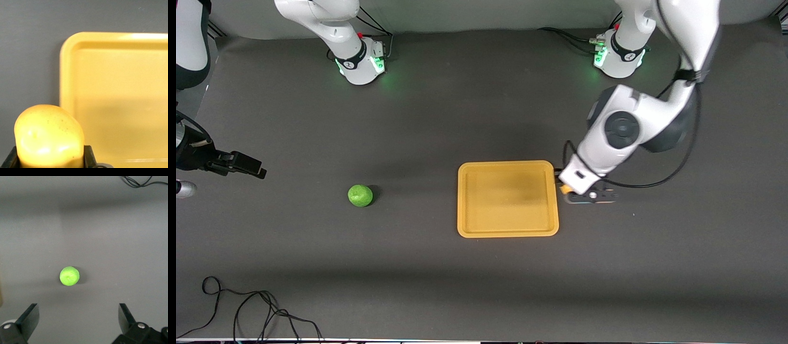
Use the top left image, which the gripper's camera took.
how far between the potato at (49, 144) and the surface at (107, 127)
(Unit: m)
0.23m
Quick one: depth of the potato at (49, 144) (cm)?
12cm
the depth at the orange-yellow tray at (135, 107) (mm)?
340mm
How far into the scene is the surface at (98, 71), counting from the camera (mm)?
322mm
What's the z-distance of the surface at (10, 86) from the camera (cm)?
30cm
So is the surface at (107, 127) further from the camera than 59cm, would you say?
No
